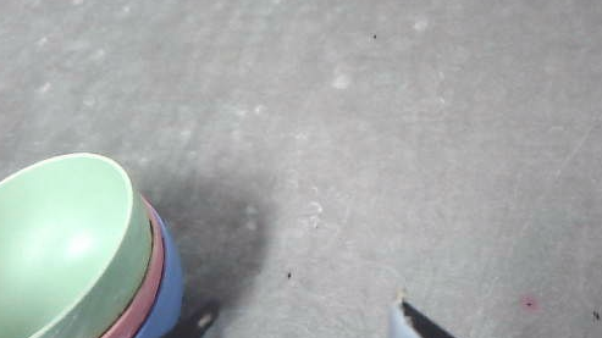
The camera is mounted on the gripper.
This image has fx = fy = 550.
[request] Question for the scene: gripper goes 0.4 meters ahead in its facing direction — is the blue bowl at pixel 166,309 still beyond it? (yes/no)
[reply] no
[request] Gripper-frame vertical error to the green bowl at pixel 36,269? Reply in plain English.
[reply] Shift 0.111 meters down.
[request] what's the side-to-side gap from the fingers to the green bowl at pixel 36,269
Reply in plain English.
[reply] Maybe 0.192 meters to the left.
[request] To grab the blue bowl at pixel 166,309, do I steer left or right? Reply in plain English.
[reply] Easy: left.
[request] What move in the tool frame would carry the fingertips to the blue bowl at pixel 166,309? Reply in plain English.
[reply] You'd move 0.086 meters to the left, 0.108 meters down and 0.176 meters forward.
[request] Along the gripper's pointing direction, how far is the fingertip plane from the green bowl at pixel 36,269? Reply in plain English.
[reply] About 0.236 meters.
